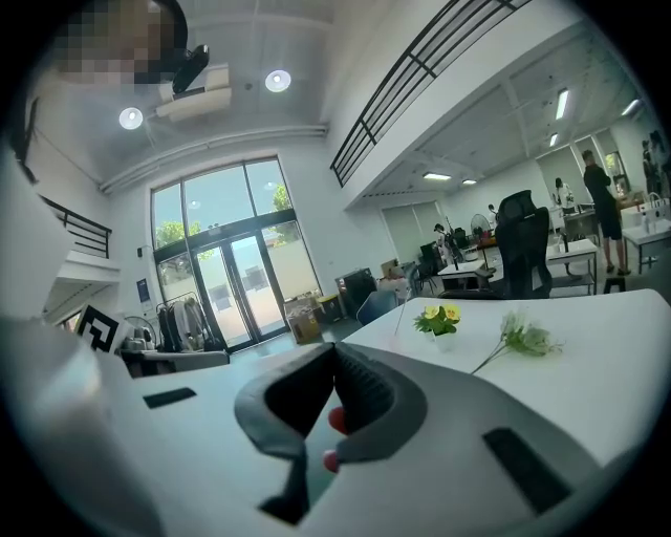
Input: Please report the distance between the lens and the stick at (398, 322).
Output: about 0.72 meters
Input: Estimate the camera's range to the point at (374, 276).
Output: about 3.87 meters
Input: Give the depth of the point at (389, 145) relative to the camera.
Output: about 2.00 meters
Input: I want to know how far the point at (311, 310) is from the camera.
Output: about 2.69 meters
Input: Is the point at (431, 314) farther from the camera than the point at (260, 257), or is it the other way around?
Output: the point at (260, 257)
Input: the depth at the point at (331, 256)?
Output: about 3.62 meters
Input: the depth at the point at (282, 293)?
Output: about 3.36 meters
